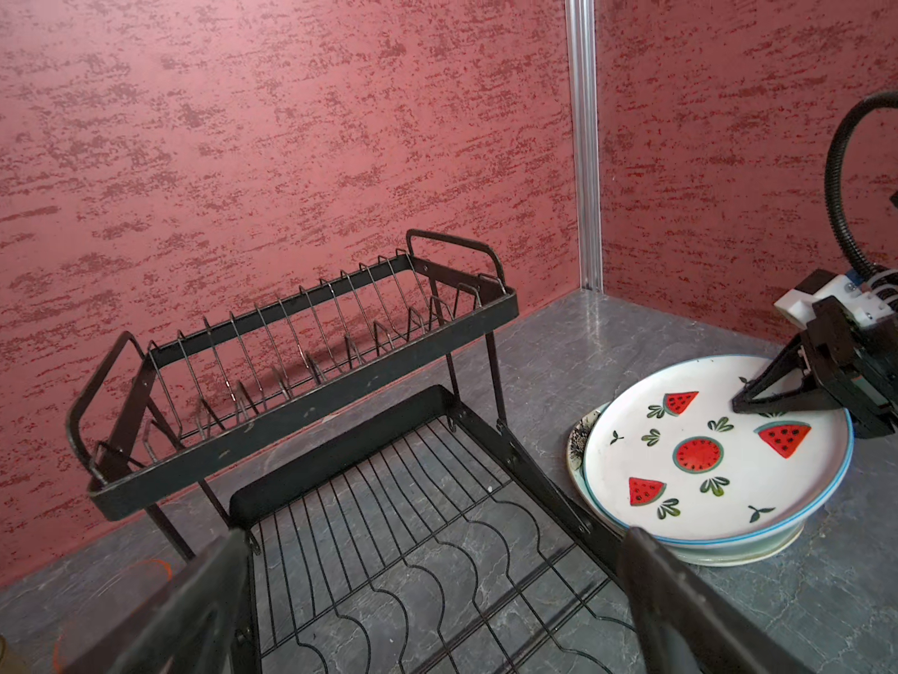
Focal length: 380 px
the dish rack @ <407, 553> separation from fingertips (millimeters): 311
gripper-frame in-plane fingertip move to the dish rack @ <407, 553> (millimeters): left 20; down 253
